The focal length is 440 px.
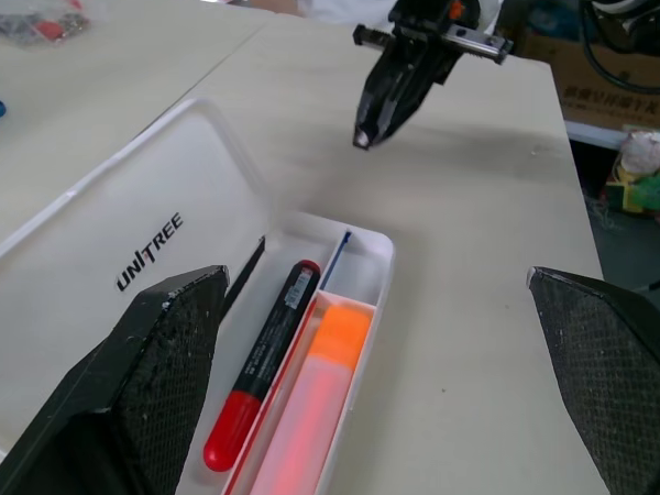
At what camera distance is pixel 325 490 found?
0.193 meters

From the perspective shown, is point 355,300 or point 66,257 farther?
point 355,300

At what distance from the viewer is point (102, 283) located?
19.5 cm

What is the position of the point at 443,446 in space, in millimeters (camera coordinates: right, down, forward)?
(57, 99, 215)

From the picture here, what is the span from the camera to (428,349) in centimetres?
25.4

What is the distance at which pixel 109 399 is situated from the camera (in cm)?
5.6

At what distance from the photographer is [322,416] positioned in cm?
20.6

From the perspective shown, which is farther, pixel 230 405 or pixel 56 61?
pixel 56 61

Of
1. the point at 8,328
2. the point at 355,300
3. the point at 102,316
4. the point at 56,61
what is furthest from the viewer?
the point at 56,61

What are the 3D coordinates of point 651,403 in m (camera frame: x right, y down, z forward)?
(0.047, 0.023, 0.061)

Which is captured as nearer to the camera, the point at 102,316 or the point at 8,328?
the point at 8,328

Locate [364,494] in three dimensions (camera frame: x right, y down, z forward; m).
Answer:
(0.016, 0.113, 0.197)

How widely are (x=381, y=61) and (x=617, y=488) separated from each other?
0.277 meters

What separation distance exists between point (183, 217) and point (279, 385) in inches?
4.10

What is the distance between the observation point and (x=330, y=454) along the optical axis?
0.633 feet

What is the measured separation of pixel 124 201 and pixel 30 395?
0.091 metres

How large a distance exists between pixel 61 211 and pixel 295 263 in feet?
0.465

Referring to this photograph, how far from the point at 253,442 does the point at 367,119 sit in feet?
0.663

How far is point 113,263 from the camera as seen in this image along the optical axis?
201 millimetres

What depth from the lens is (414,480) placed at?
20.3 cm

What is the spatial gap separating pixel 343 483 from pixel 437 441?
0.169 ft

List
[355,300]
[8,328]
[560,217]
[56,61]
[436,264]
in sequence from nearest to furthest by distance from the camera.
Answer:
[8,328] → [355,300] → [436,264] → [560,217] → [56,61]

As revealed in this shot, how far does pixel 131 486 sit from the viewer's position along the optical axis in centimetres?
6.1
